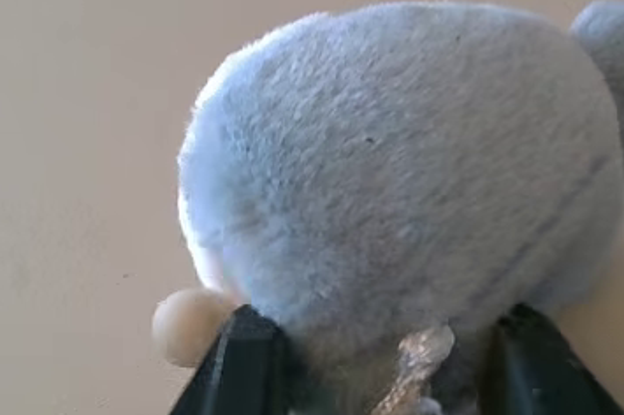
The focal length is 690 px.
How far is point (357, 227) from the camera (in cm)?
10.3
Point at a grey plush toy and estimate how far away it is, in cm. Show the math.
Location: (398, 173)
Endpoints: (407, 3), (474, 384)
Size in the image = √((474 − 407)² + (384 − 3)²) = 387 px
Real size ≈ 6.1 cm
Distance = focal length × real size ÷ size in the image = 690 × 6.1 ÷ 387 = 10.9 cm
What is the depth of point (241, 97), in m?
0.109
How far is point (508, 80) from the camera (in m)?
0.105
